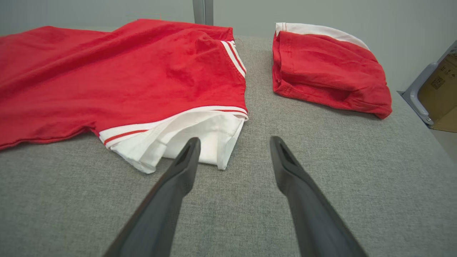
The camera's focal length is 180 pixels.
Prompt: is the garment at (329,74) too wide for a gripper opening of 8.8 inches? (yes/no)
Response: no

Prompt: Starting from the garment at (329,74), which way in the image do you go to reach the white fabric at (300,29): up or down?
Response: up

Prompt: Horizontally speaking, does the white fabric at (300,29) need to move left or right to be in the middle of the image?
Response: left

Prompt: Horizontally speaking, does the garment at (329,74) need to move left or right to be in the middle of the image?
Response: left

